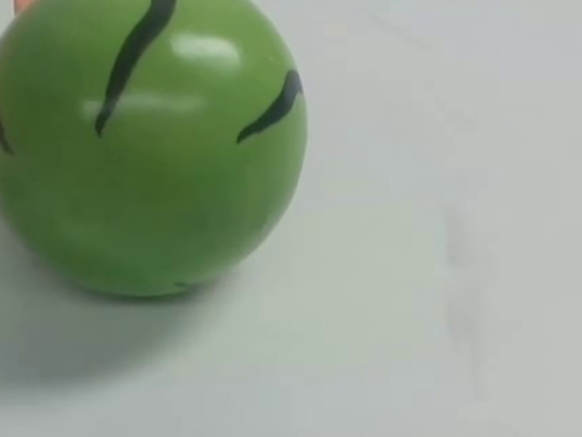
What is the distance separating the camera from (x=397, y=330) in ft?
0.98

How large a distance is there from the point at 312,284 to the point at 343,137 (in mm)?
61

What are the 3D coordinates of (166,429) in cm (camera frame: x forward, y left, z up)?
(26.8, 2.7, -4.6)

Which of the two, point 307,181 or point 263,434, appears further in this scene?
point 307,181

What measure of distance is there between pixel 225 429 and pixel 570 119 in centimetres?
15.4

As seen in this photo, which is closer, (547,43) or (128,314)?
(128,314)

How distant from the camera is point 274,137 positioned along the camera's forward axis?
0.27m

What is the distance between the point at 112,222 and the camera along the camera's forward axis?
259 millimetres

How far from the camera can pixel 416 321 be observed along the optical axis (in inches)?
11.83

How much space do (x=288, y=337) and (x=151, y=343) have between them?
32 mm

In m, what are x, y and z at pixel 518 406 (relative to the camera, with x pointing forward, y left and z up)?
(0.284, -0.050, -0.042)

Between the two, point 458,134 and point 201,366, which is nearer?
point 201,366

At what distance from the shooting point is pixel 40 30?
26.0cm

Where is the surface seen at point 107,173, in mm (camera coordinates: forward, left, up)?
(252, 37, 9)

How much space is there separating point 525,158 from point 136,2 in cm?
13.6

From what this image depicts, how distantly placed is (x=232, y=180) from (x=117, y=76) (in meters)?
0.03

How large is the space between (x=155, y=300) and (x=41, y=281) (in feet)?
0.09

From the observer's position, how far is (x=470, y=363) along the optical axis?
29.2cm

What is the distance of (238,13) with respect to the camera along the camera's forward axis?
0.885ft

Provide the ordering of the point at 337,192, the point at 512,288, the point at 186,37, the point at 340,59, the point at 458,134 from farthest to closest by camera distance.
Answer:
the point at 340,59 → the point at 458,134 → the point at 337,192 → the point at 512,288 → the point at 186,37

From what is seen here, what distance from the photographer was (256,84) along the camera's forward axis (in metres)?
0.26

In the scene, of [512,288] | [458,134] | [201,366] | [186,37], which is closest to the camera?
[186,37]

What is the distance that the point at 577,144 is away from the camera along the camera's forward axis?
14.11 inches
